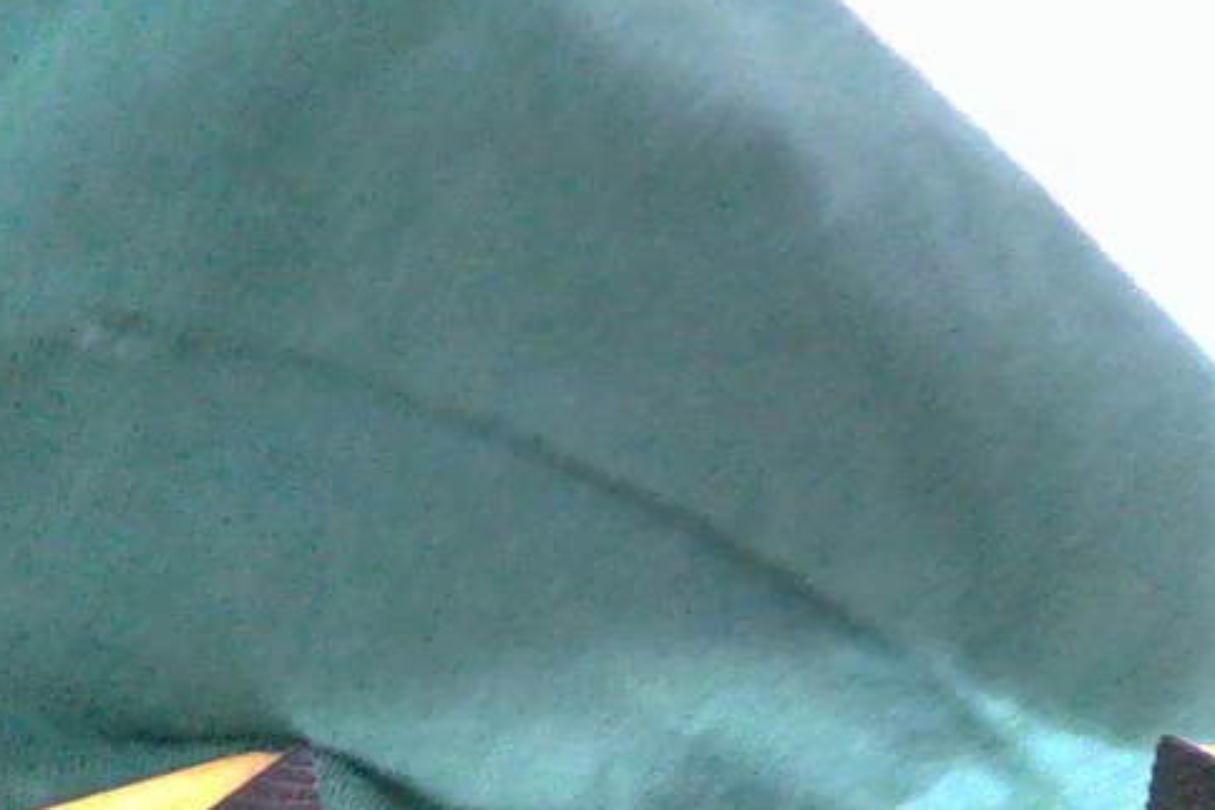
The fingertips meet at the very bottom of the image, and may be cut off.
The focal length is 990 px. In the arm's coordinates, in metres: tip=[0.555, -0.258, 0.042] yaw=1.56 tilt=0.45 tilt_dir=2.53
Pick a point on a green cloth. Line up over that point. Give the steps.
Green cloth: pixel (494, 363)
Going straight down, the gripper lands at: (700, 747)
Offset right in the picture ≈ -0.020 m
Offset up in the picture ≈ 0.042 m
Picture right, in the arm's axes = (cos(yaw), sin(yaw)) = (cos(1.56), sin(1.56)) = (0.011, 1.000)
Picture up, in the arm's axes = (-sin(yaw), cos(yaw)) = (-1.000, 0.011)
Move = offset right × picture right + offset up × picture up = -0.020 × (0.011, 1.000) + 0.042 × (-1.000, 0.011) = (-0.042, -0.020) m
Goal = tip + move = (0.555, -0.258) + (-0.042, -0.020) = (0.513, -0.278) m
Length of the move = √((-0.042)² + (-0.020)²) = 0.047 m
Lined up before the move (within 0.02 m)? 0.047 ≥ 0.02, so no
